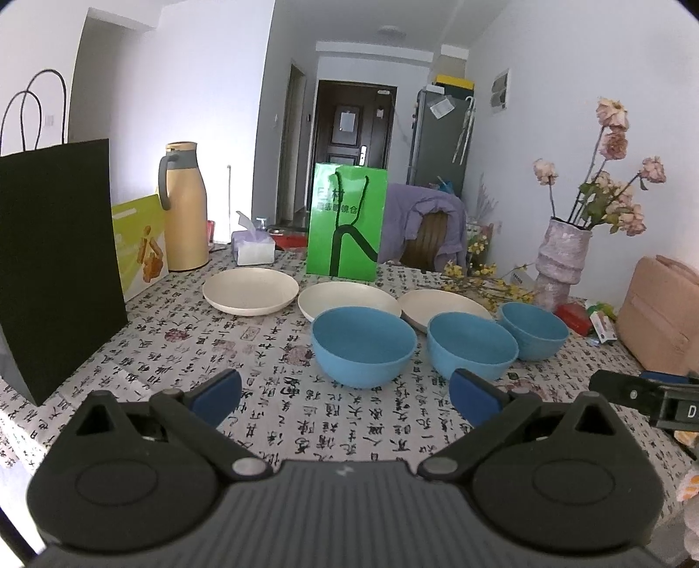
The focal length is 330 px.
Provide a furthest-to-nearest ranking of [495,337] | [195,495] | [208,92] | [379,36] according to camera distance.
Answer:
[379,36] → [208,92] → [495,337] → [195,495]

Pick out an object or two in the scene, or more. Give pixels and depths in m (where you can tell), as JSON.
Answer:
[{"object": "green bag", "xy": [347, 220], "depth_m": 0.791}, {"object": "black paper bag", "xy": [57, 261]}, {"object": "yellow-green box", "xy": [140, 244], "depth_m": 0.612}, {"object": "tan thermos", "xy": [186, 205], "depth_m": 0.716}]

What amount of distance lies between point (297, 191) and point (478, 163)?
2825 millimetres

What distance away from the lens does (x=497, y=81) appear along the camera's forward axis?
6.853 feet

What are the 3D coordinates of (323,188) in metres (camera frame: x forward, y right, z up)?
(0.767, -0.054, 0.250)

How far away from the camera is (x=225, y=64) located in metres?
2.467

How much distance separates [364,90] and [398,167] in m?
1.408

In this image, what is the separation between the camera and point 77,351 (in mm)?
386

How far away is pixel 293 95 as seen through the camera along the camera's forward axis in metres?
3.914

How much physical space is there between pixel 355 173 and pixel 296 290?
1.029 ft

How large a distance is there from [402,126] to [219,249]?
4647mm

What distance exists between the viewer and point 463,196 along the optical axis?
3114 mm

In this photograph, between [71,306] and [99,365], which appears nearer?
[71,306]

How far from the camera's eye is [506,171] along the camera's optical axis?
81.07 inches

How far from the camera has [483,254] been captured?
2.367 meters

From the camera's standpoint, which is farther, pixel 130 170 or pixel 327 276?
pixel 130 170

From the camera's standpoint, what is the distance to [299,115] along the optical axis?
4129 mm

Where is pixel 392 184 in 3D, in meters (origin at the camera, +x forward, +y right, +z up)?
(1.458, 0.214, 0.495)
